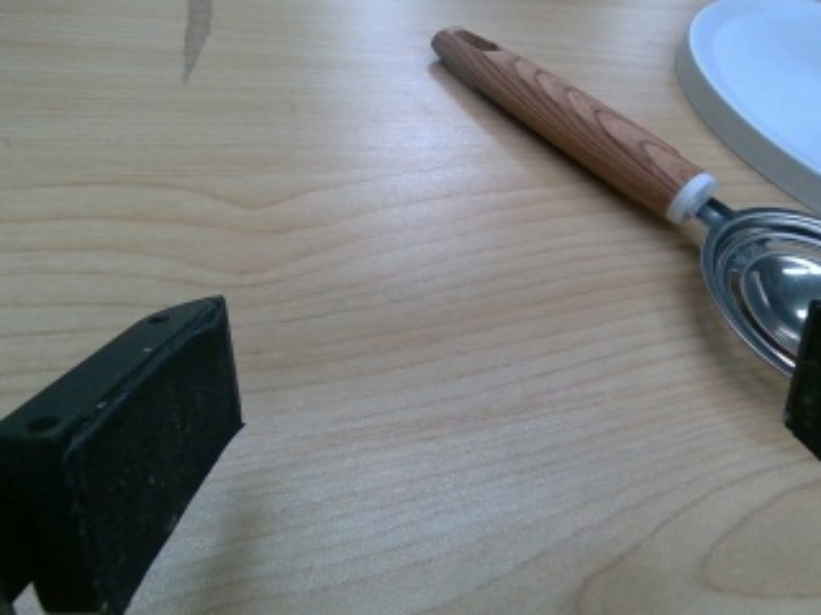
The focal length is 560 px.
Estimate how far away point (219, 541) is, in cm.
10.2
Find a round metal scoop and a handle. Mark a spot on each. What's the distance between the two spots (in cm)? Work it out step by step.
Round metal scoop: at (783, 260), depth ≈ 16.2 cm
Handle: at (614, 147), depth ≈ 17.7 cm
Gap across the image ≈ 5.9 cm
Depth gap = 17.7 - 16.2 = 1.5 cm
Straight-line distance = √(gap across the image² + depth gap²) = √(5.9² + 1.5²) = 6.1 cm
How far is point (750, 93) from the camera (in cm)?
22.8
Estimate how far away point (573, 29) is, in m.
0.263
